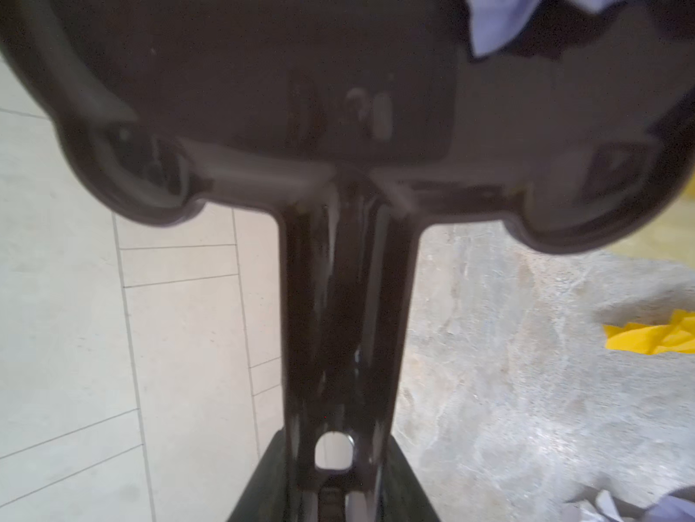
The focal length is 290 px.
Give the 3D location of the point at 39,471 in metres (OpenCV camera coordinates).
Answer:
(-0.278, 0.177, 0.231)

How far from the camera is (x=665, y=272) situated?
0.253 meters

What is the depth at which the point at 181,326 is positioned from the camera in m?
0.326

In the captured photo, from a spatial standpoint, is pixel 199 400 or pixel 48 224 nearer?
pixel 48 224

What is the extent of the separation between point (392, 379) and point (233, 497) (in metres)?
0.417

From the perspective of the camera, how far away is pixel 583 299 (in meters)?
0.286

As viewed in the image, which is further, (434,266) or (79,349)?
(434,266)

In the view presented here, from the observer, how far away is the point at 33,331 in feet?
0.774

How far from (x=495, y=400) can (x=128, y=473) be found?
0.409 metres

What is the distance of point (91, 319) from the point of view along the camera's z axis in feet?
0.870

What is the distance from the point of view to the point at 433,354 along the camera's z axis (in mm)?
386

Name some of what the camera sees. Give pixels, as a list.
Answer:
- dark dustpan (286, 90)

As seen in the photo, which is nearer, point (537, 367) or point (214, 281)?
point (537, 367)

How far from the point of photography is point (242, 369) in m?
0.378

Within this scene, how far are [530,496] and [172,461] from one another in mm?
403

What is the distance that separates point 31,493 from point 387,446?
361mm

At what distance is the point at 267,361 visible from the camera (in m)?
0.406

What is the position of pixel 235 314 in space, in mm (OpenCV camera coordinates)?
(-151, 67, 375)
